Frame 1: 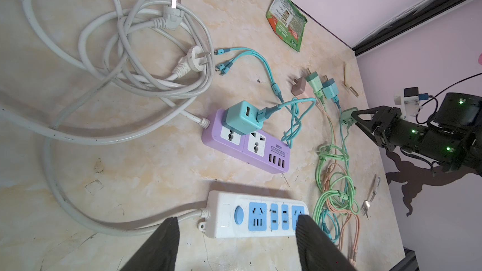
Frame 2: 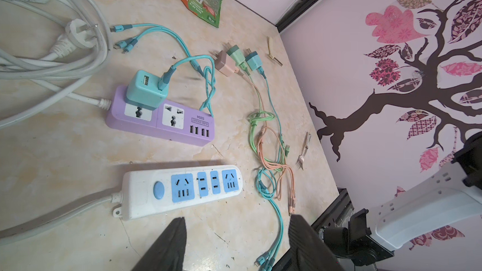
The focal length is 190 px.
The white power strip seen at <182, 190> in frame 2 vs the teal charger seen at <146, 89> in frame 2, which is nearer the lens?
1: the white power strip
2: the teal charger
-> 2
